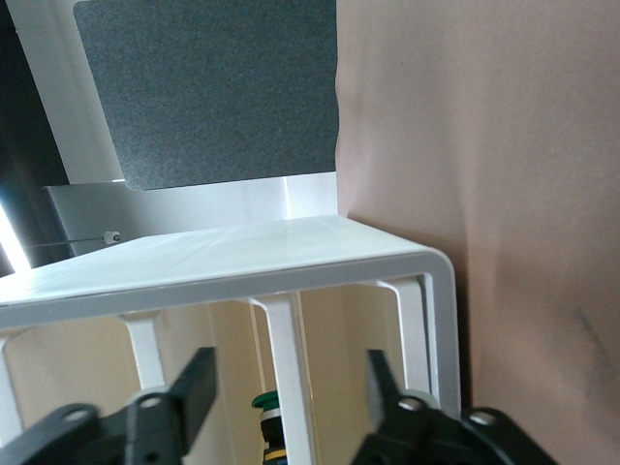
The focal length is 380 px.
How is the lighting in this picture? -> It is fairly dim and uneven, with a bright light glaring at the left edge.
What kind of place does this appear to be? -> An indoor space
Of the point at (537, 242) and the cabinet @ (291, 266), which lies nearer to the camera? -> point at (537, 242)
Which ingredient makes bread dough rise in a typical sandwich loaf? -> Yeast
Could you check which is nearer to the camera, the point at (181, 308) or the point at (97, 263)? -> point at (181, 308)
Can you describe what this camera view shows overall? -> A white, open-fronted unit with rounded corners and several dividers stands beside a plain pinkish-beige surface, with a dark grey panel beyond it. Two black gripper fingers reach in from the bottom of the view. Inside one compartment is a dark item with a green top, only partly in view.
